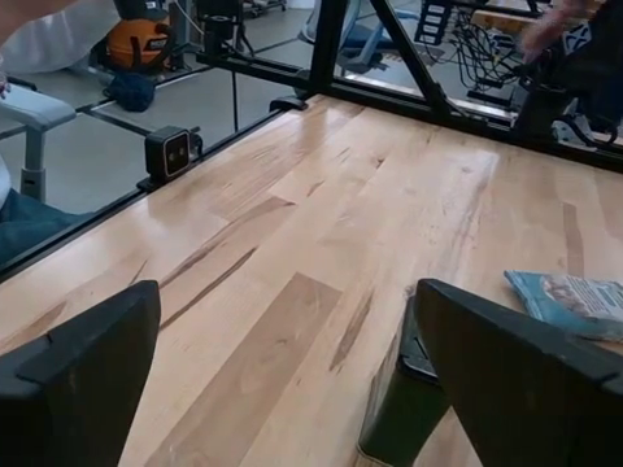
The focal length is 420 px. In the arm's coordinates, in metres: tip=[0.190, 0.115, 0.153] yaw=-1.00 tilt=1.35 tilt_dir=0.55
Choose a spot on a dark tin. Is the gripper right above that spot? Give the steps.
Dark tin: pixel (403, 409)
Spot straight below the gripper: below the picture
Error right in the picture: about 0.078 m
Error up in the picture: about 0.052 m
Picture right, in the arm's axes = (cos(yaw), sin(yaw)) = (cos(-1.00), sin(-1.00)) = (0.540, -0.841)
Picture up, in the arm's axes = (-sin(yaw), cos(yaw)) = (0.841, 0.540)
Move = error right * picture right + error up * picture up = 0.078 * (0.540, -0.841) + 0.052 * (0.841, 0.540) = (0.086, -0.038) m
New position = tip + move = (0.190, 0.115) + (0.086, -0.038) = (0.276, 0.077) m
Distance to move = sqrt(0.086^2 + (-0.038)^2) = 0.094 m
Lined up (within 0.02 m)? 0.094 >= 0.02, so no
